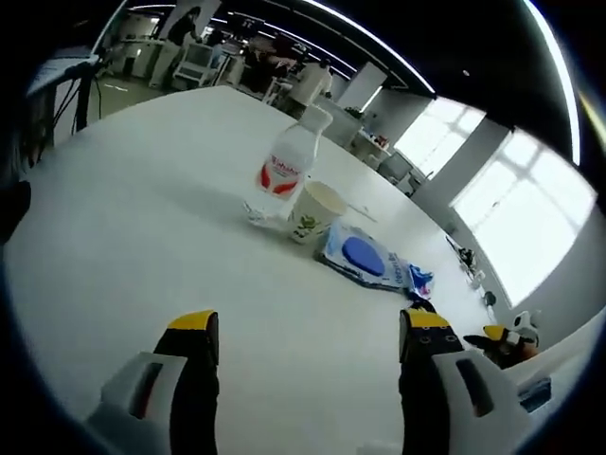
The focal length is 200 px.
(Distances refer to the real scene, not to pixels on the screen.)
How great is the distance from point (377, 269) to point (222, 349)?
30.6 cm

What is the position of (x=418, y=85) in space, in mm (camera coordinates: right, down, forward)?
(2843, -3659, 3743)

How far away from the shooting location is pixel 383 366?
8.78 inches

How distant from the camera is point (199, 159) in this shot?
0.305 metres

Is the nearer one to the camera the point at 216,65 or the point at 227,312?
the point at 227,312

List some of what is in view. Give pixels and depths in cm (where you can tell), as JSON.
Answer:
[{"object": "white table", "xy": [123, 246]}, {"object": "clear water bottle", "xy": [287, 168]}, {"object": "blue wipes pack", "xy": [365, 260], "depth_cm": 36.1}, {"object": "paper cup", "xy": [315, 212], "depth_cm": 26.6}]

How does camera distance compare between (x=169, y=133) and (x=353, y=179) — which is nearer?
(x=169, y=133)

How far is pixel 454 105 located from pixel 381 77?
8.883 feet

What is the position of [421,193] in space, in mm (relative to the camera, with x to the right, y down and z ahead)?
(1865, -517, 2944)

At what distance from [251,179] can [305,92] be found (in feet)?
8.199

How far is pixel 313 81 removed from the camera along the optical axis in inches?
84.21

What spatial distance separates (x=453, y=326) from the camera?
421mm

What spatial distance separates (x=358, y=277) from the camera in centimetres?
32.2

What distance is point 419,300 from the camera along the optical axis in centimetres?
38.7

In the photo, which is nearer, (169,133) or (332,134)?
(169,133)

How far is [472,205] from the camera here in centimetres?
206.8

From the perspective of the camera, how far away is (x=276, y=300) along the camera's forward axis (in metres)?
0.221

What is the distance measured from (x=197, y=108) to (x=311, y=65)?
2.435m
